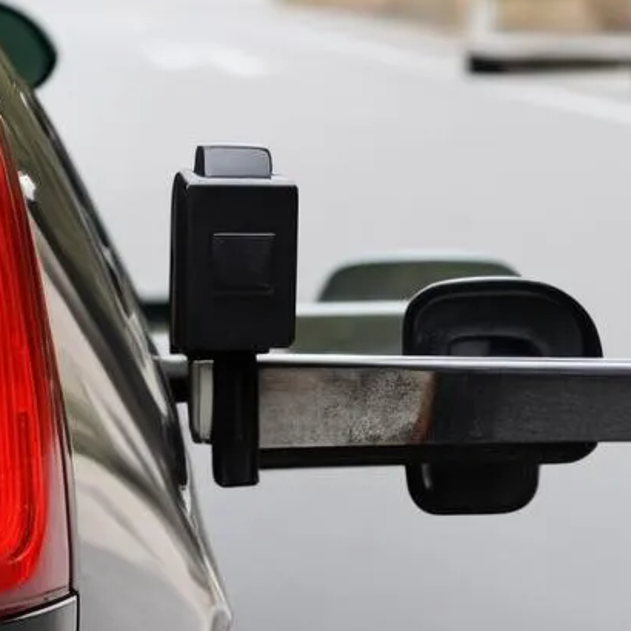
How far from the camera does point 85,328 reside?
2.10 metres

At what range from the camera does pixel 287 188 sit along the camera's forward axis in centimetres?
213

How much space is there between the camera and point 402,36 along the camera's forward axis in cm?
3727

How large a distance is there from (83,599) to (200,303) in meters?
0.31

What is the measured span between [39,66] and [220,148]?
5.46 ft

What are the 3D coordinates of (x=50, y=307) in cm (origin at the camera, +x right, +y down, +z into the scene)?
(-16, -1, 195)

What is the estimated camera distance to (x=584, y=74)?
2697cm

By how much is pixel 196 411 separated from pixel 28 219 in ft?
1.31

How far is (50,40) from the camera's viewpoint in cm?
388

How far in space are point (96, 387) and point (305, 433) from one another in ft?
0.87

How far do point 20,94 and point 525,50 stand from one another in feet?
86.8

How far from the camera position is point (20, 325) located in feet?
6.15

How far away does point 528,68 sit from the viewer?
28000mm

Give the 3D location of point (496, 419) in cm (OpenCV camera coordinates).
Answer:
(13, 8, 232)

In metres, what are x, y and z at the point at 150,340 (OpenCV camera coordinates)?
(-0.16, 0.02, 2.95)

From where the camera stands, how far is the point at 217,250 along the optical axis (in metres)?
2.13

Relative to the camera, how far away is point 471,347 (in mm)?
2482
